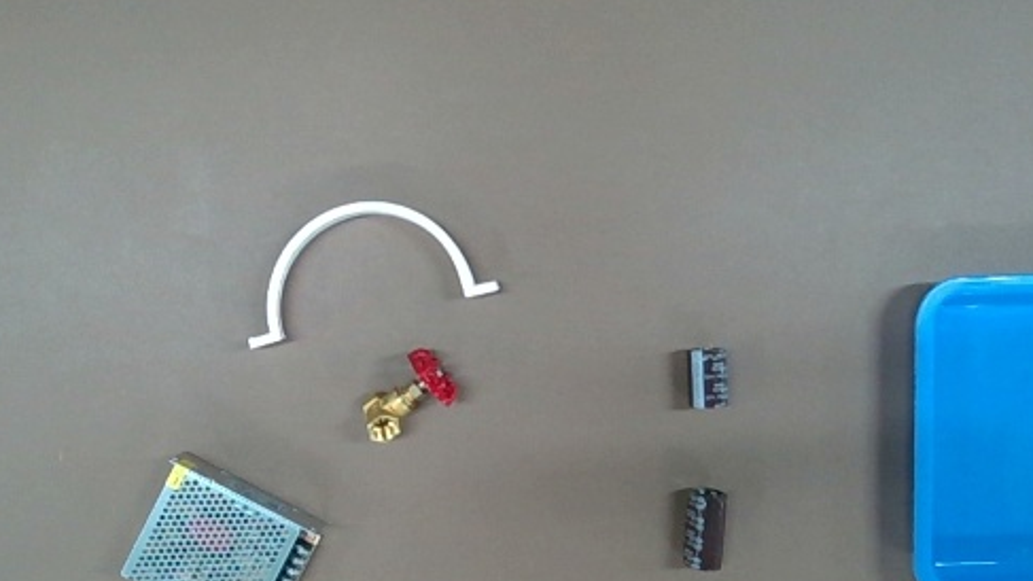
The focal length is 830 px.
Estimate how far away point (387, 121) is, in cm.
65.6
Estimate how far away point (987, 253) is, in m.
0.673
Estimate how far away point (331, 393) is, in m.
0.666
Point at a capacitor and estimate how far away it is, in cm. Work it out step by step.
Position in the image: (701, 526)
Edges: (700, 569), (706, 489)
Size in pixels = sqrt((706 - 700)^2 + (569 - 489)^2) = 80 px
True size ≈ 6.5 cm
Depth = focal length * true size / size in pixels = 830 * 6.5 / 80 = 67.4 cm
